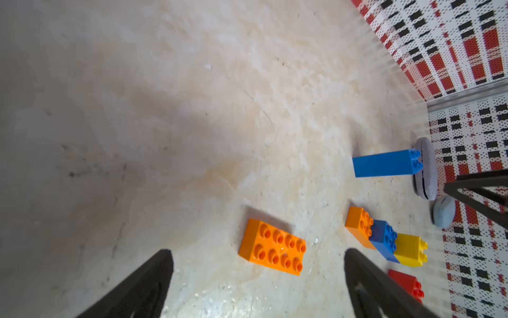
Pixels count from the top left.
Say whether the orange brick at (270, 247) is left of the gripper.
Answer:
nope
Going 100 millimetres along the direction the fingers point: short of the orange brick at (270, 247) still?
Answer:
nope
